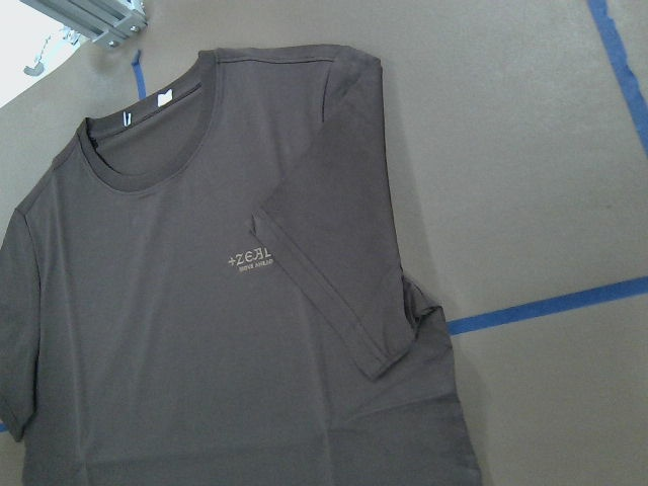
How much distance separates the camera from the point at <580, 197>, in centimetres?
30.3
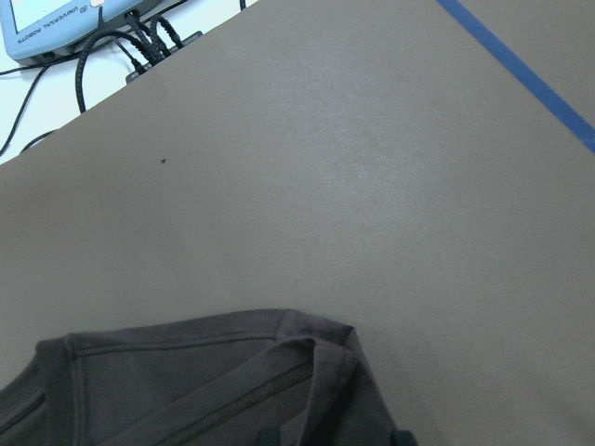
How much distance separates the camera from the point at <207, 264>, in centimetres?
26.0
